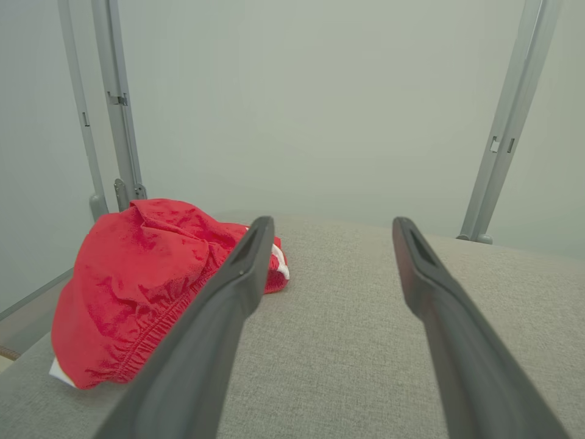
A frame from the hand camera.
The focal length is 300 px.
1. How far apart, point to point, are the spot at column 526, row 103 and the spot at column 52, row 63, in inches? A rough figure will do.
42
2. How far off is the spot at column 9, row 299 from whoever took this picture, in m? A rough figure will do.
0.69
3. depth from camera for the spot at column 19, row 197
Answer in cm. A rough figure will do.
68
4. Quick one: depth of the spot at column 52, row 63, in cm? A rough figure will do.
67
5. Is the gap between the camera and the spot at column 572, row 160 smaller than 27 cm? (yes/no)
No.
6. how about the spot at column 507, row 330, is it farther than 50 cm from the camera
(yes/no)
No.
